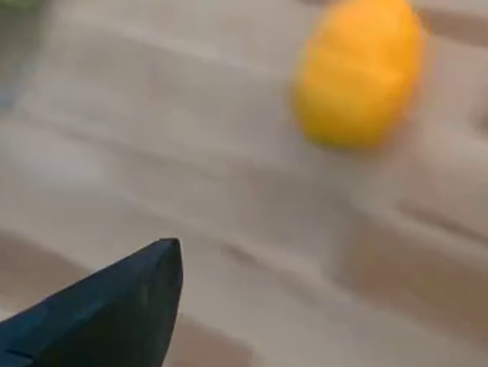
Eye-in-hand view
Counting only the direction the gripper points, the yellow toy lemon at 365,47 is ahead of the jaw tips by 12.7 cm.
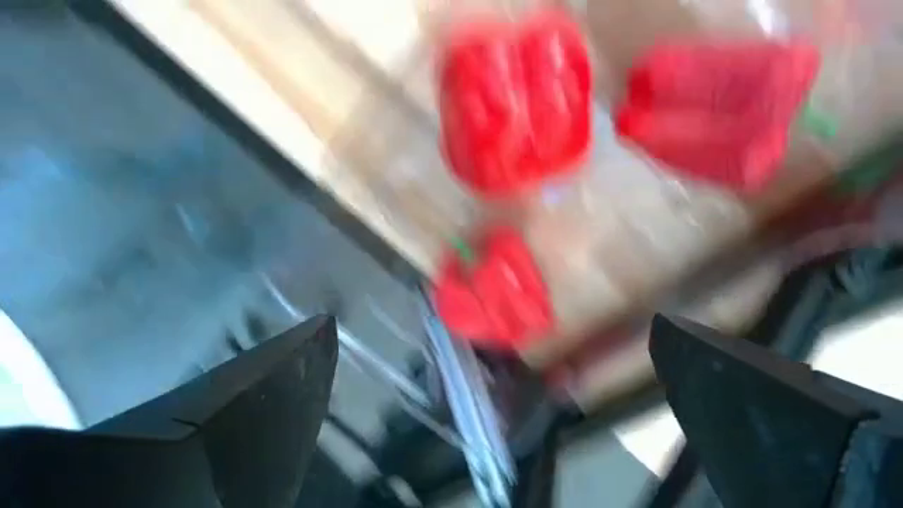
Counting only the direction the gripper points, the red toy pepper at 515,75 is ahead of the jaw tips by 10.1 cm.
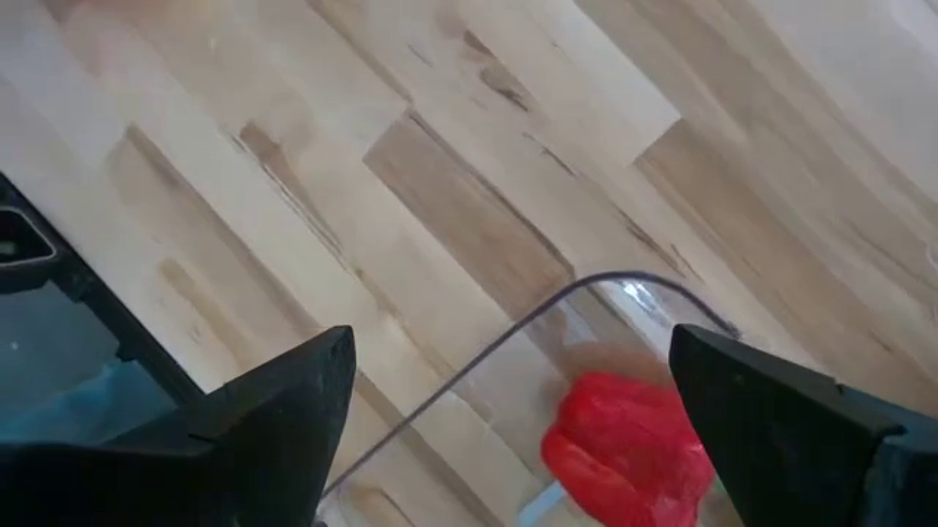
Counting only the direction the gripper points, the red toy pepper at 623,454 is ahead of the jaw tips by 7.2 cm.
